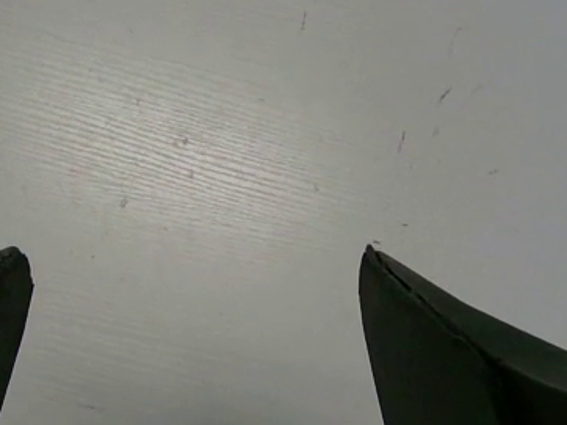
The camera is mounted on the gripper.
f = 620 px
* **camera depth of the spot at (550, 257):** 42 centimeters
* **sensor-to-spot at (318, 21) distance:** 42 centimeters
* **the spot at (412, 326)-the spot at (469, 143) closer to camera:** the spot at (412, 326)
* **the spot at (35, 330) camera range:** 37 centimeters
